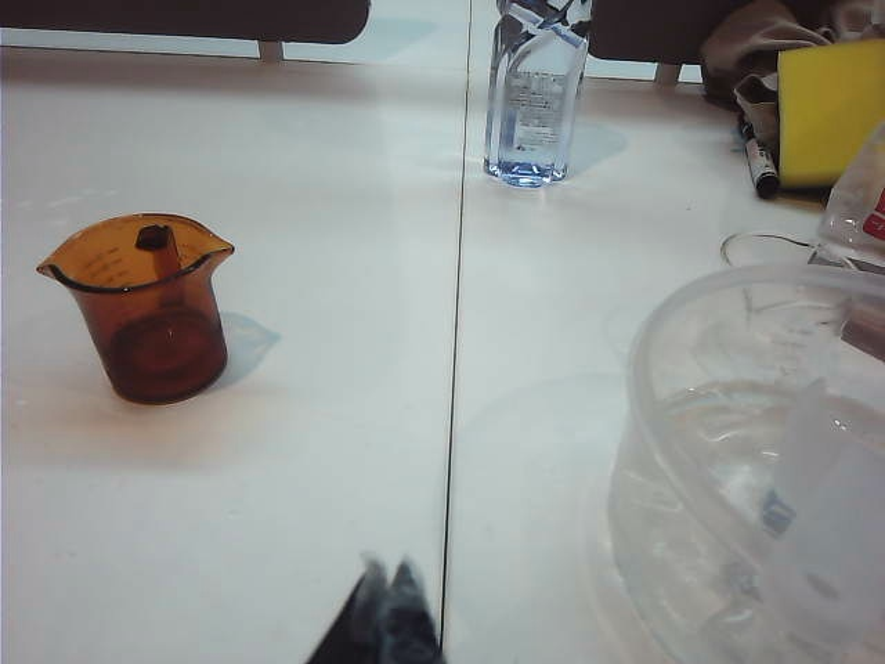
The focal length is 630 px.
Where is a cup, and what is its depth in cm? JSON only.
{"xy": [143, 311], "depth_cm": 24.1}
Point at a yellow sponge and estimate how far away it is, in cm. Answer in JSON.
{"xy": [828, 104], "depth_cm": 42.3}
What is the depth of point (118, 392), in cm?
27.1
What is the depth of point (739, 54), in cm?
53.3
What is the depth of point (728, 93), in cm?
57.2
